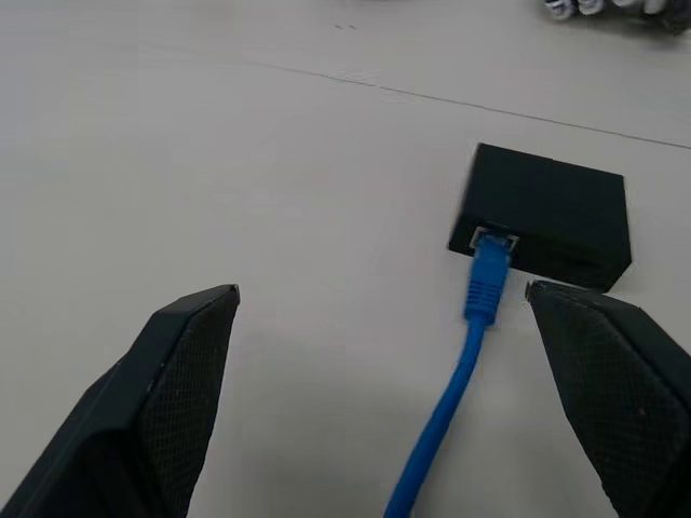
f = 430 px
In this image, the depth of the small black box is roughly 15.8 centimeters.
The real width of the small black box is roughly 5.8 centimeters.
